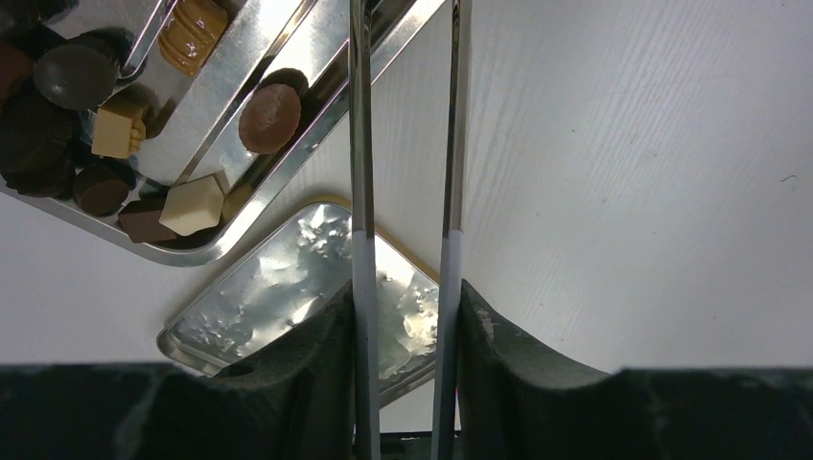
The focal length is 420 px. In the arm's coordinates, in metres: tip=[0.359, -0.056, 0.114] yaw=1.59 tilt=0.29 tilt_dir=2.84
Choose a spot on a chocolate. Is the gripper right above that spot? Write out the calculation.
Chocolate: at (192, 204)
Spot straight below the gripper: (391, 160)
Offset right in the image: about -0.105 m
Offset up in the image: about -0.010 m
Image right, in the arm's axes = (cos(yaw), sin(yaw)) = (cos(1.59), sin(1.59)) = (-0.019, 1.000)
Image up, in the arm's axes = (-sin(yaw), cos(yaw)) = (-1.000, -0.019)
Move = offset right * image right + offset up * image up = -0.105 * (-0.019, 1.000) + (-0.010) * (-1.000, -0.019) = (0.012, -0.105) m
New position = tip + move = (0.359, -0.056) + (0.012, -0.105) = (0.371, -0.161) m
Length of the move = sqrt(0.012^2 + (-0.105)^2) = 0.106 m
Lined up (within 0.02 m)? 0.106 >= 0.02, so no
